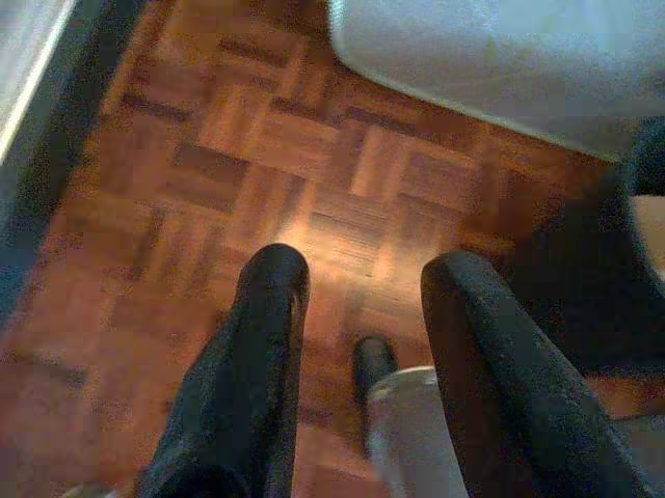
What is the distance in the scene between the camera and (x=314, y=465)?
1.980ft

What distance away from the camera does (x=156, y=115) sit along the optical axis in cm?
66.3

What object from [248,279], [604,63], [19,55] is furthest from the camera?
[19,55]

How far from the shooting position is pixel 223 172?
2.142 ft

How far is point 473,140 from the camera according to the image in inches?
26.60

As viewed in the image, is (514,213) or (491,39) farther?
(514,213)

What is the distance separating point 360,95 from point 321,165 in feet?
0.431

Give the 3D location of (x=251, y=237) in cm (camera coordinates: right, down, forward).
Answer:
(-12.3, -1.6, 64.1)

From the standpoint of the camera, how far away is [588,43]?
1.516 feet

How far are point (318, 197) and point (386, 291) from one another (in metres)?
0.177

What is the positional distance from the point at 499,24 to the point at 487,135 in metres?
0.224

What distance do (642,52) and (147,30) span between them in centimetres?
69.0

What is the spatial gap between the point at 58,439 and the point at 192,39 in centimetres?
63.5

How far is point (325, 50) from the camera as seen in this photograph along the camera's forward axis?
2.245ft

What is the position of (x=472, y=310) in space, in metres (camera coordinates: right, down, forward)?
(0.025, 0.011, 0.075)

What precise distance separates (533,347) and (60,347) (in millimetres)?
704

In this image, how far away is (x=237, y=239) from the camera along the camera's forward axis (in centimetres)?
64.0

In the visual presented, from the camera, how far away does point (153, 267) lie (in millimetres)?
630

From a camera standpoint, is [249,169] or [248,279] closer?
[248,279]

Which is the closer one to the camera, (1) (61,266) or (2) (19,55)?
(2) (19,55)

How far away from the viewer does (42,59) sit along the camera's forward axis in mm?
567

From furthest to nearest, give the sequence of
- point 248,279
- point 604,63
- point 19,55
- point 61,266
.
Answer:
point 61,266 → point 19,55 → point 604,63 → point 248,279

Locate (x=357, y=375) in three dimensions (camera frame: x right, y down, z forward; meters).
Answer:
(0.035, 0.178, 0.591)
